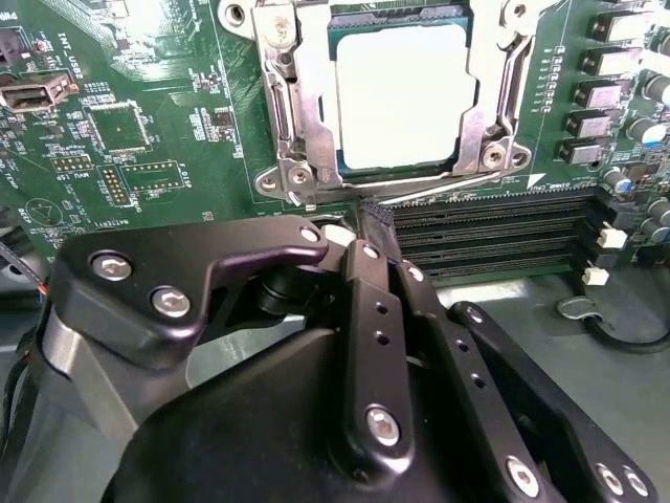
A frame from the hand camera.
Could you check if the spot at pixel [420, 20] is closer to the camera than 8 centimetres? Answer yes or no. No.
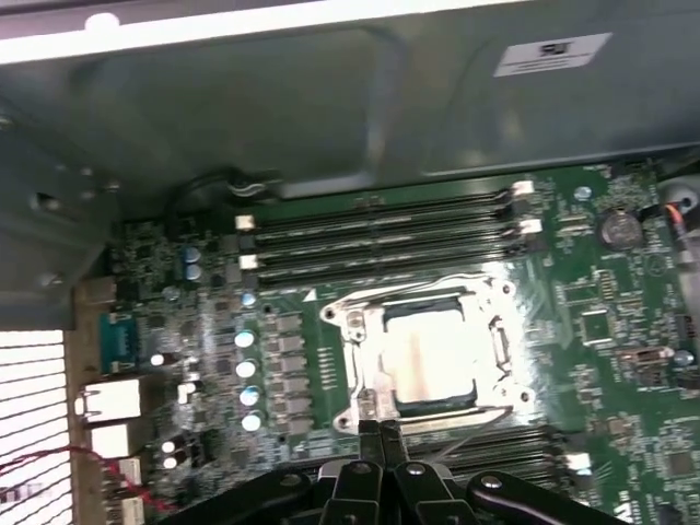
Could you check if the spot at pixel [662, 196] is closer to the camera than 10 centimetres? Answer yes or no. No.
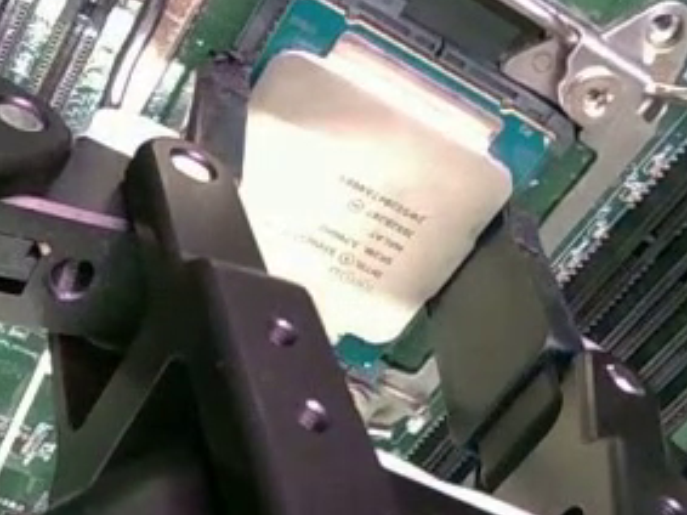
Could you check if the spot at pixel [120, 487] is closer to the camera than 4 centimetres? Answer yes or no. No.
